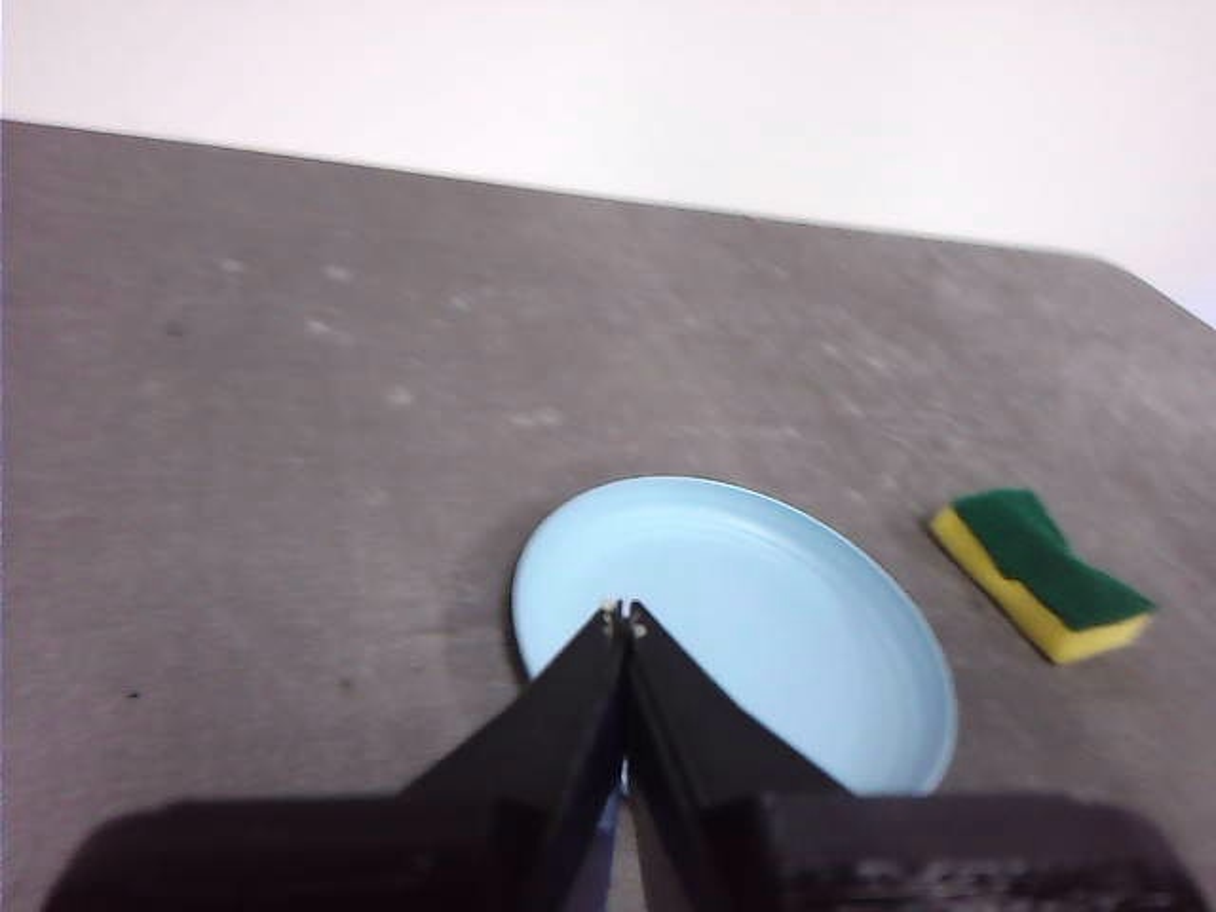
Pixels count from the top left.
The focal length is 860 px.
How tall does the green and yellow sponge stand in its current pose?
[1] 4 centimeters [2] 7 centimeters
[1]
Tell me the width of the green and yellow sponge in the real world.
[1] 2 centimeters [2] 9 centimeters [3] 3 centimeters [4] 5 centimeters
[4]
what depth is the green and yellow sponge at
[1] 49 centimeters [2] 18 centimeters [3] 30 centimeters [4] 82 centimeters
[1]
